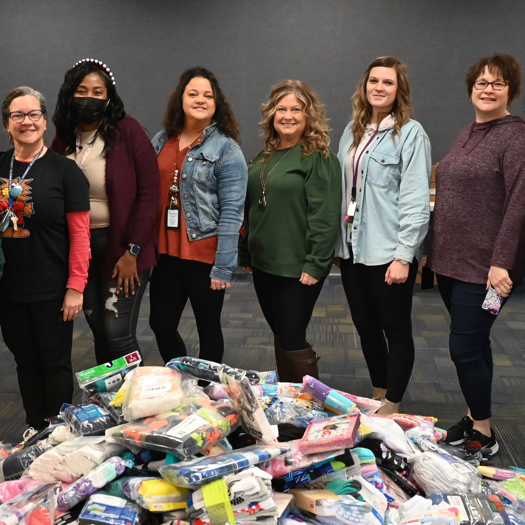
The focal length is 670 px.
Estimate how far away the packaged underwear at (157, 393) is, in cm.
185.4
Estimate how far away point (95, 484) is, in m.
1.640
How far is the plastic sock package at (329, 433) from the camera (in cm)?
167.8
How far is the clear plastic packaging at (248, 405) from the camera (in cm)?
176.4
